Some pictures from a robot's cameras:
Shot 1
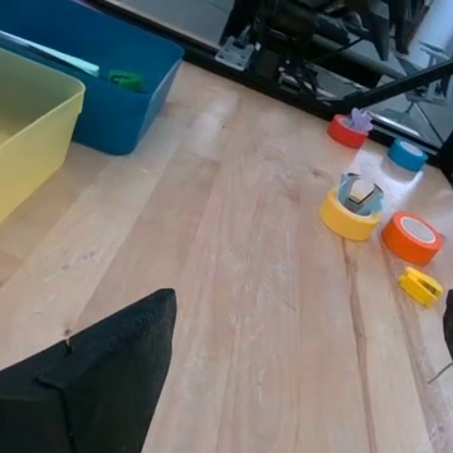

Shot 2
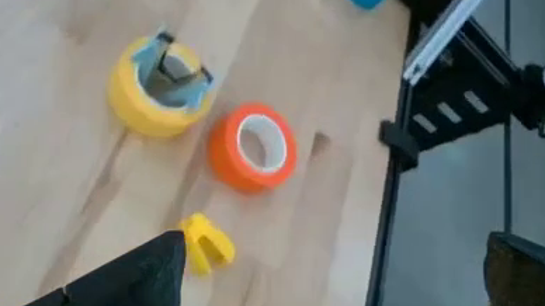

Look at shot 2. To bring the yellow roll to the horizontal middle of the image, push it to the right.
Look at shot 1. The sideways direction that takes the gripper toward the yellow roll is right.
